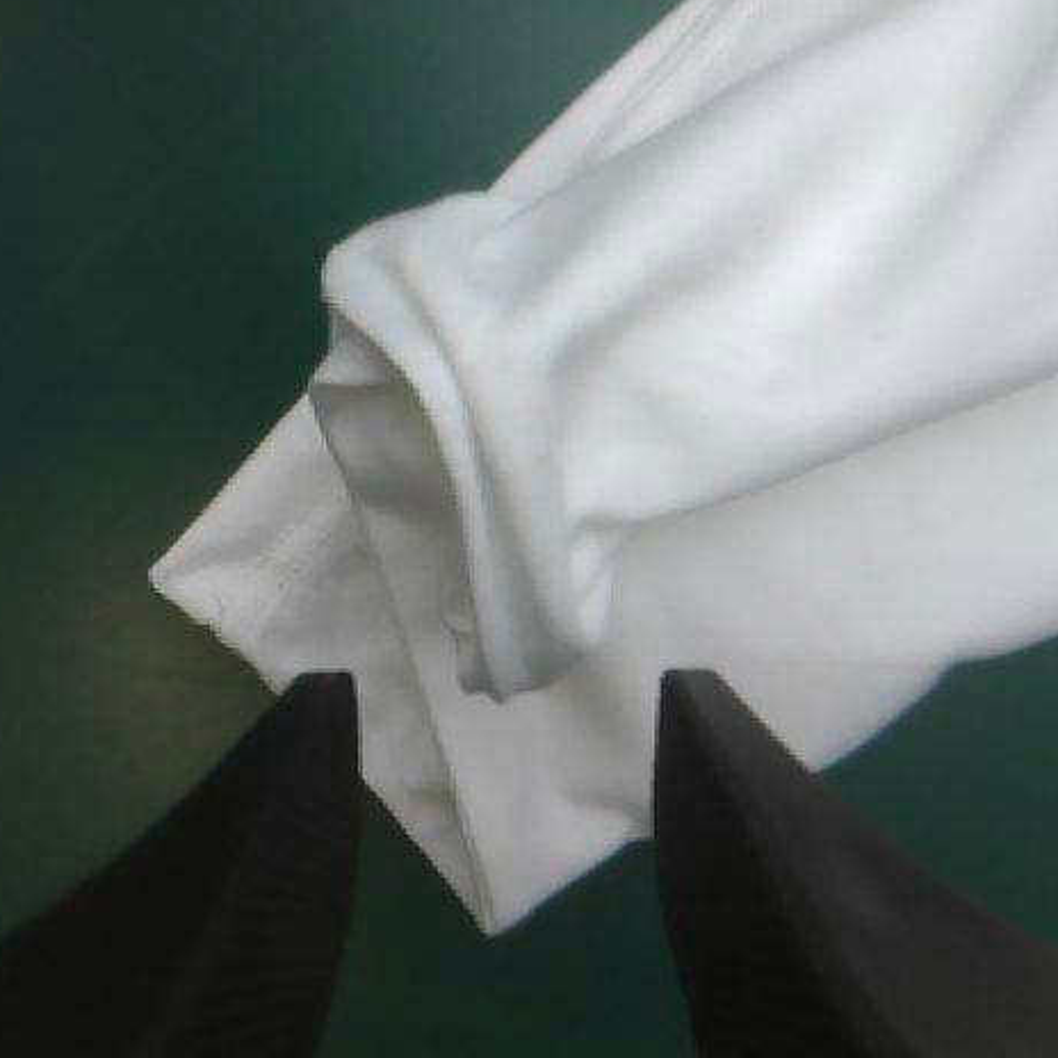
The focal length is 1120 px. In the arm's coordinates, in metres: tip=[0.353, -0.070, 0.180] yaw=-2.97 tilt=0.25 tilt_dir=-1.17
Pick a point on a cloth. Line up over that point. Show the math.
Cloth: at (815, 379)
Going straight down, the gripper lands at: (540, 554)
Gap right in the picture ≈ 0.047 m
Gap up in the picture ≈ 0.035 m
Picture right, in the arm's axes = (cos(yaw), sin(yaw)) = (cos(-2.97), sin(-2.97)) = (-0.985, -0.171)
Picture up, in the arm's axes = (-sin(yaw), cos(yaw)) = (0.171, -0.985)
Move = gap right · picture right + gap up · picture up = 0.047 · (-0.985, -0.171) + 0.035 · (0.171, -0.985) = (-0.040, -0.043) m
Target = tip + move = (0.353, -0.070) + (-0.040, -0.043) = (0.313, -0.113) m
Distance to move = √((-0.040)² + (-0.043)²) = 0.059 m
Lined up before the move (within 0.02 m)? 0.059 ≥ 0.02, so no
